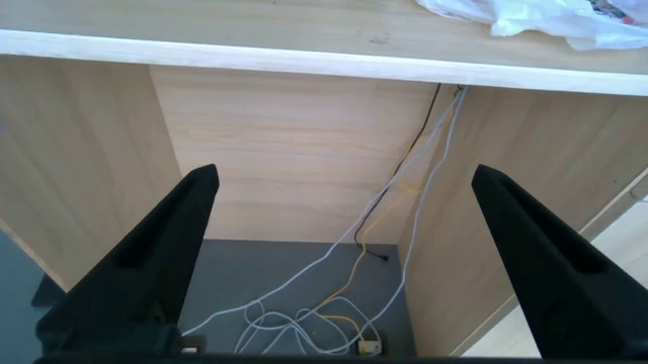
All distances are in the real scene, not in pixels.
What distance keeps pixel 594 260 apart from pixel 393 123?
0.853 metres

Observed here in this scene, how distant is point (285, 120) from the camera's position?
89.9 cm

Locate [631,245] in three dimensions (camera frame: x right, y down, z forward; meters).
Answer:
(0.473, 0.084, 0.515)

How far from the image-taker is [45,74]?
49.0 centimetres

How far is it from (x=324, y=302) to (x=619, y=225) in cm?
85.0

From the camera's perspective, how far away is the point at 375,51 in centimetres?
27.2

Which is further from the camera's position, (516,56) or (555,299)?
(516,56)

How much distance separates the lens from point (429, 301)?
986 mm

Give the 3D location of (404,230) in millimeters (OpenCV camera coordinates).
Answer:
(290, 145, 1215)

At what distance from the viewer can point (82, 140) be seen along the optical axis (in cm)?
57.5

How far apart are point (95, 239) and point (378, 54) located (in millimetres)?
632

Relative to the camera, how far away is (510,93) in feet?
2.142

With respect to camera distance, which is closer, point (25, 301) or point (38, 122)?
point (38, 122)

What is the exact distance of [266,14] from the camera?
311 millimetres

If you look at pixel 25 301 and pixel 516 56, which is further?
pixel 25 301

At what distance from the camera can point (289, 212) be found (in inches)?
46.05

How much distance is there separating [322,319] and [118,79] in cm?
88.4

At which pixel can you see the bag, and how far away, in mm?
[537, 18], 286 mm
